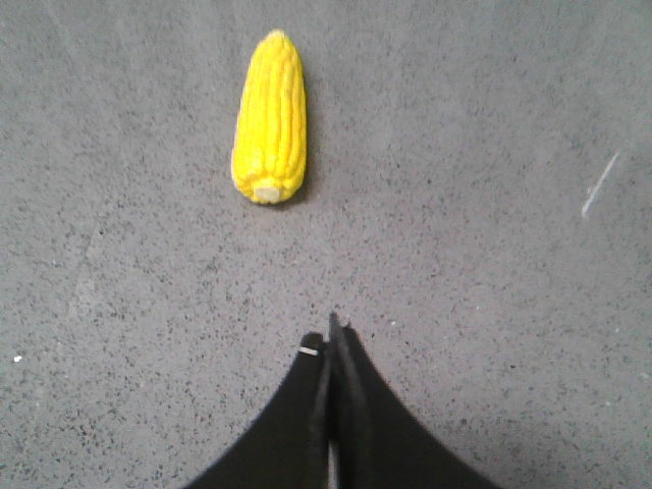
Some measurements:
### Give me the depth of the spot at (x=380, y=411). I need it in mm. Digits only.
80

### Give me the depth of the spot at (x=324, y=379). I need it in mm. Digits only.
91

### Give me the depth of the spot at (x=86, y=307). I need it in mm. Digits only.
314

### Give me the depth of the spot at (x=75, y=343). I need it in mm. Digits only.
300

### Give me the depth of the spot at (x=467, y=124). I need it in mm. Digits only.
411

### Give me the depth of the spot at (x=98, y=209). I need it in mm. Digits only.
359

